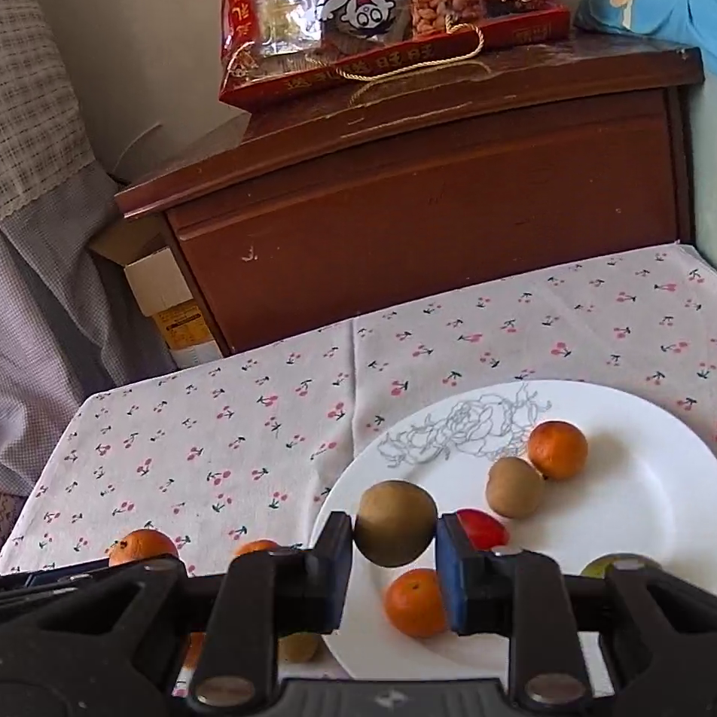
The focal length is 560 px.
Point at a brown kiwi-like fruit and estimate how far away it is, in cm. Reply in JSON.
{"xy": [516, 487], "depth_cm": 25.2}
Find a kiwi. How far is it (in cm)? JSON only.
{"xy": [395, 521], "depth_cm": 14.1}
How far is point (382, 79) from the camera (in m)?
0.526
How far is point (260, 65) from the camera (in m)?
0.546
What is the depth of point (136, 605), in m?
0.075
